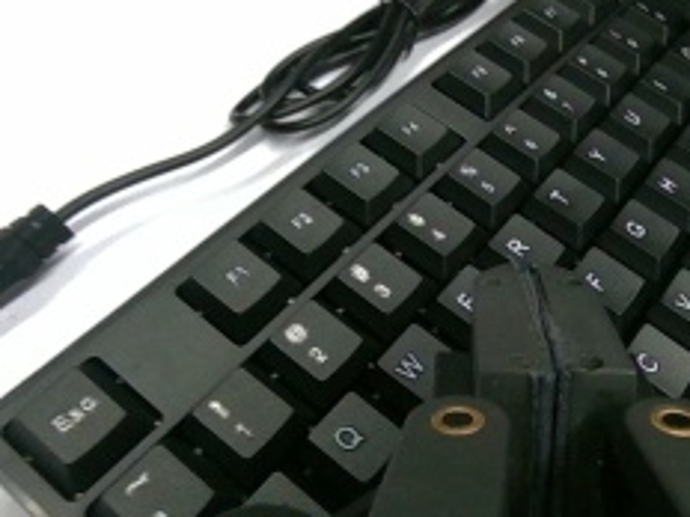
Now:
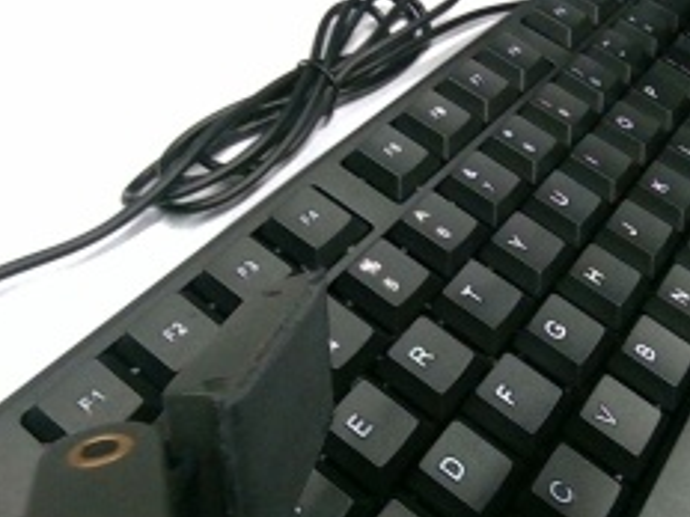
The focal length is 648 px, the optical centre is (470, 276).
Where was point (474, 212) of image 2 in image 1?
[556, 128]
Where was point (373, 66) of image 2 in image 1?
[446, 6]
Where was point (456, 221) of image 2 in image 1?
[542, 135]
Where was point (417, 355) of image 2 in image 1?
[514, 246]
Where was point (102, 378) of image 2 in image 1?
[243, 257]
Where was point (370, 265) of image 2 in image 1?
[467, 170]
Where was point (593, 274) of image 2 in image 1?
[666, 184]
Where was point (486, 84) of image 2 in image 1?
[559, 17]
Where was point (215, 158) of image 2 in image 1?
[312, 84]
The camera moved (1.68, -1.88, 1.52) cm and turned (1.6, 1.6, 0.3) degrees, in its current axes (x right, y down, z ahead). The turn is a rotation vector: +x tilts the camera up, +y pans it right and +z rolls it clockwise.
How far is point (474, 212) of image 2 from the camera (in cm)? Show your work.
Match in image 1: (556, 128)
Lens distortion: small
Corrected for the turn = (556, 128) rotated by (-1.6, -1.6, -0.3) degrees = (536, 147)
Shift in y = 147 - 212 = -65 px
Pixels from centre = 147 - 276 = -129 px
Depth = (focal length * move down - pixels from centre * move ahead) / shift = (648 * (-1.88) - (-129) * 1.52) / (-65) = (-1218.24 - (-196.08)) / (-65) = -1022.16 / (-65) = 15.7 cm
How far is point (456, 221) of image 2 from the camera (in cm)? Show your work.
Match in image 1: (542, 135)
Lens distortion: small
Corrected for the turn = (542, 135) rotated by (-1.6, -1.6, -0.3) degrees = (523, 154)
Shift in x = 523 - 456 = 67 px
Pixels from centre = 523 - 470 = 53 px
Depth = (focal length * move right - pixels from centre * move ahead) / shift = (648 * 1.68 - 53 * 1.52) / 67 = (1088.64 - 80.56) / 67 = 1008.08 / 67 = 15.0 cm
